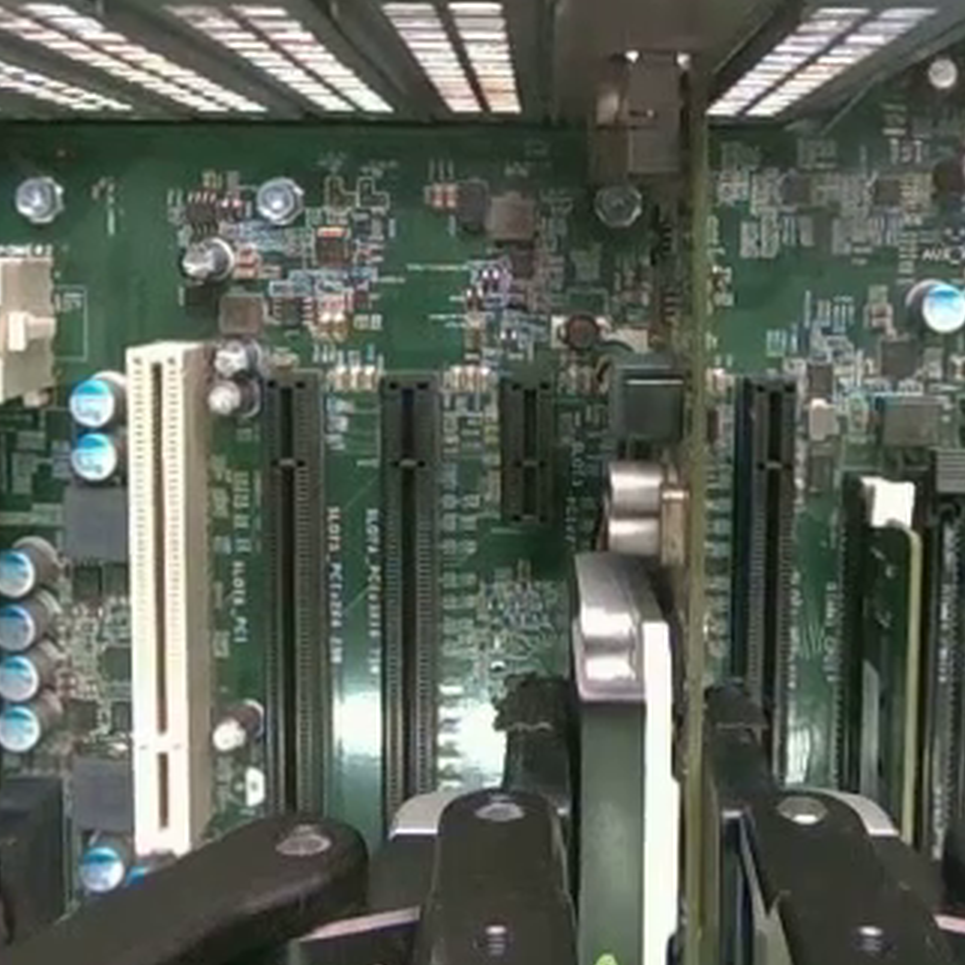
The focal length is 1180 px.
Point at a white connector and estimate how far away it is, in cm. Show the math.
Position in the image: (157, 585)
Edge pixels: (129, 601), (207, 600)
Apparent size = sqrt((207 - 129)**2 + (601 - 600)**2) = 78 px
True size ~ 1.3 cm
Depth = focal length * true size / apparent size = 1180 * 1.3 / 78 = 19.7 cm
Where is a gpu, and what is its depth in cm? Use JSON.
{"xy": [621, 750], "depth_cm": 12.9}
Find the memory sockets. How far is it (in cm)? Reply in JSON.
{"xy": [957, 633], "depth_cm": 20.8}
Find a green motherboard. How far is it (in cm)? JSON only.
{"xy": [445, 241], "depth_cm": 20.5}
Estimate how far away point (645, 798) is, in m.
0.128
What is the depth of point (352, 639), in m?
0.209
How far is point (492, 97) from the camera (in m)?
0.172
